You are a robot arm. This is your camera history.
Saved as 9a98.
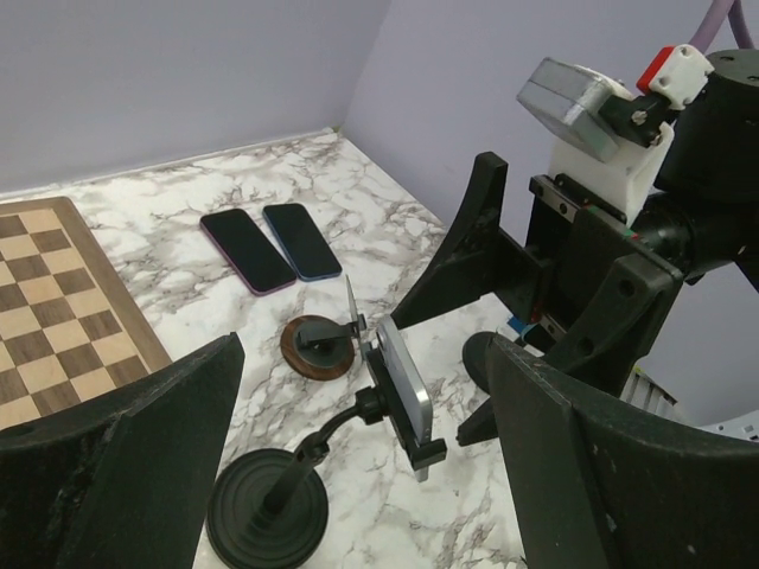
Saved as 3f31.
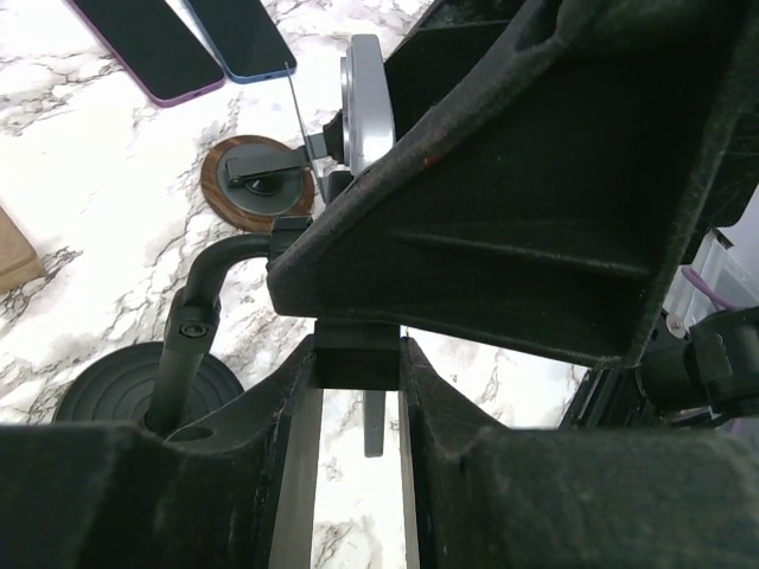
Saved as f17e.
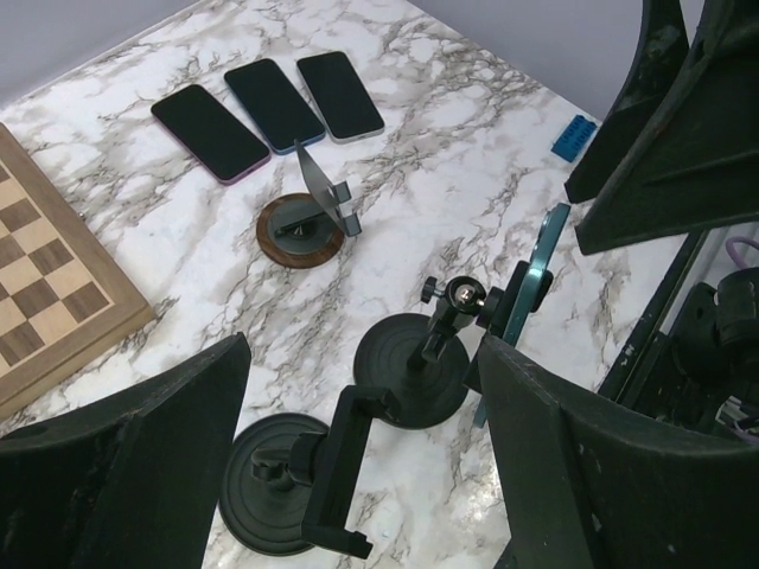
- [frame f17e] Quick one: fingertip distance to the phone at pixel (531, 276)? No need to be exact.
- Around 12 centimeters, I'd say.
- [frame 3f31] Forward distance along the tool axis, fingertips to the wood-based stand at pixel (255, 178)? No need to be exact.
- Approx. 22 centimeters.
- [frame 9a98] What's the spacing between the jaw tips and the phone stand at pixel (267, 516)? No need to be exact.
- 34 centimeters in a straight line.
